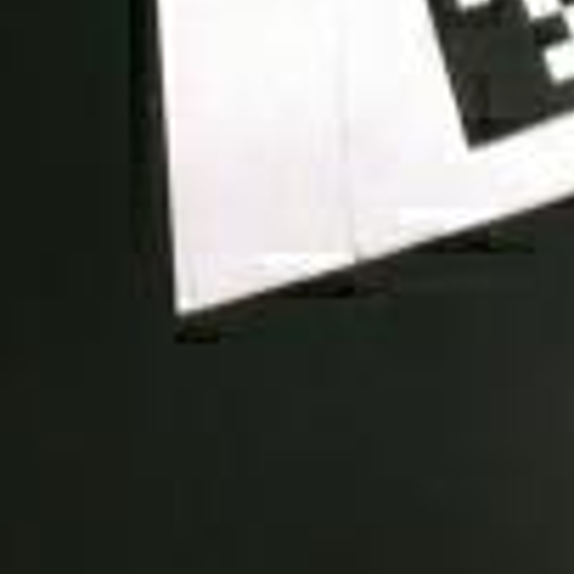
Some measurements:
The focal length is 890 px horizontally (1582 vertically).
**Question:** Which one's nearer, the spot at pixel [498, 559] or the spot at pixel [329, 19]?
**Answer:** The spot at pixel [498, 559].

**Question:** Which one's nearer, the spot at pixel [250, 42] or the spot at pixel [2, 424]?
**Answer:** The spot at pixel [2, 424].

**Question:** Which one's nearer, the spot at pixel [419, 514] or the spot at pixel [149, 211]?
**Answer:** The spot at pixel [419, 514].

